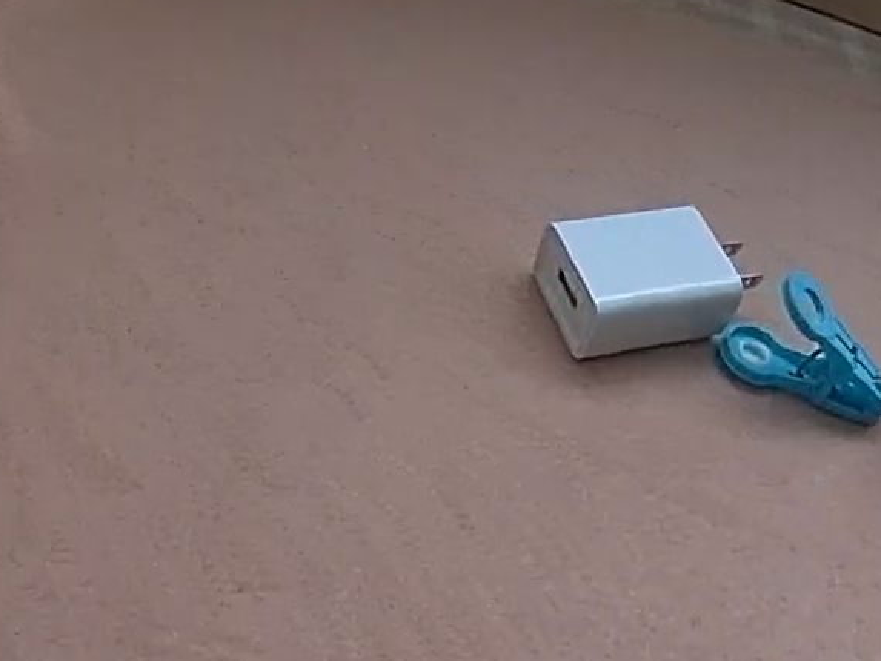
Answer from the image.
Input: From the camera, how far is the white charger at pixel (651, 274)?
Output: ~24 cm
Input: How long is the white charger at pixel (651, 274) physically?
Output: ~5 cm
